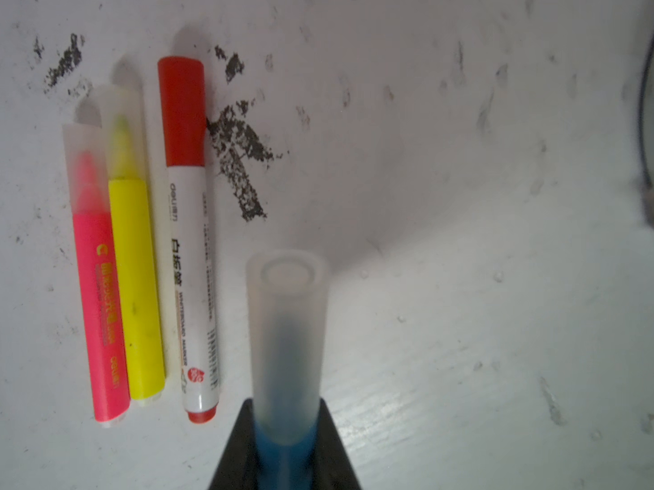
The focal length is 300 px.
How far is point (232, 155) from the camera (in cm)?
13.1
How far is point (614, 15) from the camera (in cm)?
10.2
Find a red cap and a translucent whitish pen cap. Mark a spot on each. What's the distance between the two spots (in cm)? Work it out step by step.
Red cap: at (182, 72), depth ≈ 11.6 cm
Translucent whitish pen cap: at (119, 102), depth ≈ 12.8 cm
Difference in the image plane ≈ 3.1 cm
Depth difference = 12.8 - 11.6 = 1.2 cm
Total distance = √(difference in the image plane² + depth difference²) = √(3.1² + 1.2²) = 3.3 cm
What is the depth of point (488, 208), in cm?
11.6
